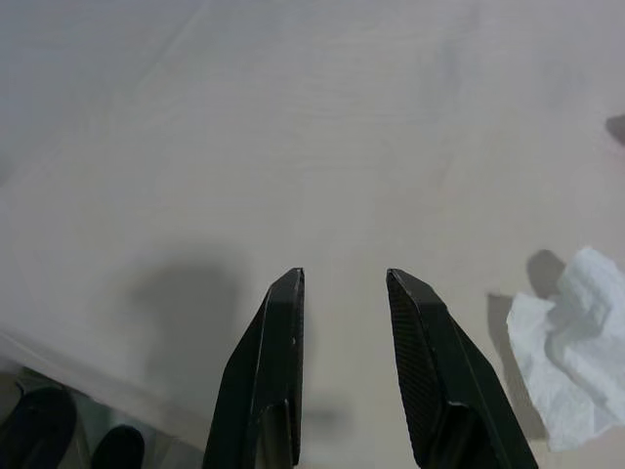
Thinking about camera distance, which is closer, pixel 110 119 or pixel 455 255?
pixel 455 255

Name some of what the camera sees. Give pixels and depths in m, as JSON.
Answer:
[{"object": "crumpled white tissue", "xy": [571, 346], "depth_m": 0.206}]

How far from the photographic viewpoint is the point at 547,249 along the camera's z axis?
240mm

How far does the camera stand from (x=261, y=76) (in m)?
0.329

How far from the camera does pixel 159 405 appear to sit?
8.77 inches

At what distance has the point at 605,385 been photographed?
0.197 metres

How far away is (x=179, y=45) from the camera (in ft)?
1.168

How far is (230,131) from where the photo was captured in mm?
301

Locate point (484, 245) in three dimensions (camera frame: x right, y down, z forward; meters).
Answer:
(0.105, 0.008, 0.244)

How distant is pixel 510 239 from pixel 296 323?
8.12 inches

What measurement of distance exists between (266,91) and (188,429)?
0.808 ft

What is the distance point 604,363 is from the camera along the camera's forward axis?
201 mm

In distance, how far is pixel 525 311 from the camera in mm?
217

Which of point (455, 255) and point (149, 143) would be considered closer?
point (455, 255)

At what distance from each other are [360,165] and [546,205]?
0.123m

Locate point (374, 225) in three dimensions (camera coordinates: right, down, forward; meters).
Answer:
(0.039, -0.005, 0.255)

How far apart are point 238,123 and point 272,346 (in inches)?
10.15

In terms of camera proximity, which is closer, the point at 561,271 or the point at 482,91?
the point at 561,271
